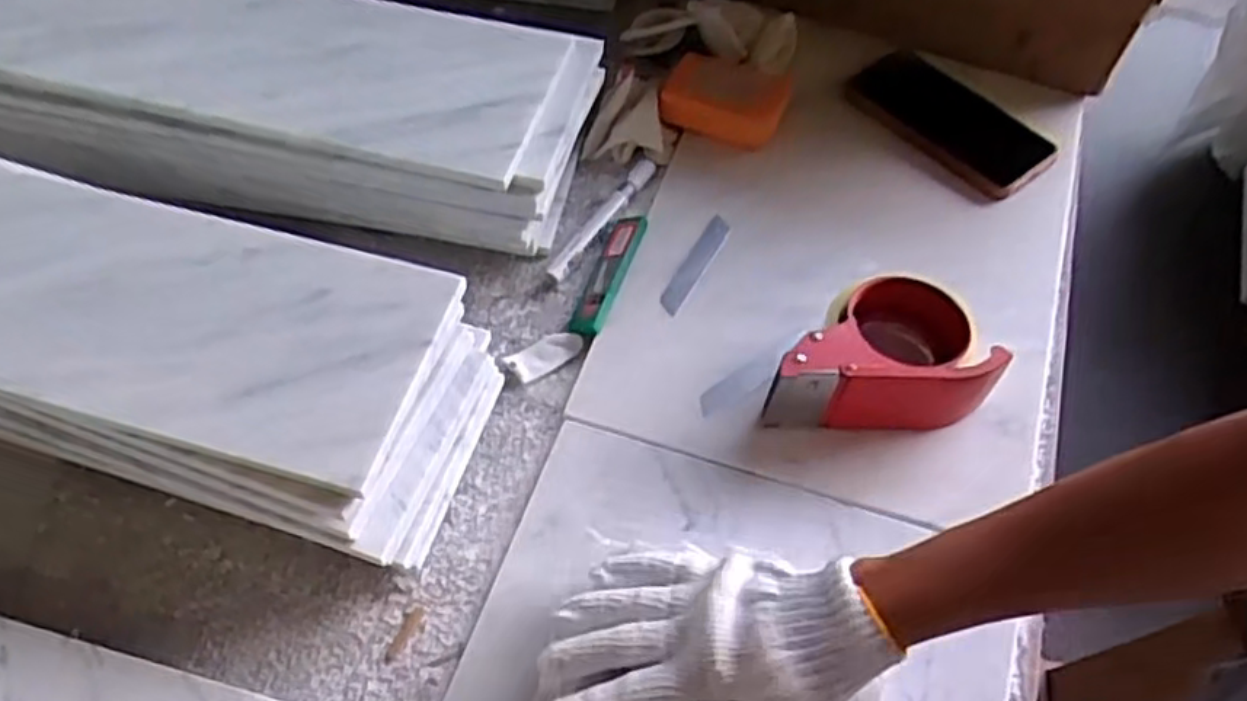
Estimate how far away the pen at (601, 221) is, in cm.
72.7
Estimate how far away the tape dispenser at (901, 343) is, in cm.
62.2
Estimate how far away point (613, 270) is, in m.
0.690
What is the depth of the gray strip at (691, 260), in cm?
68.6
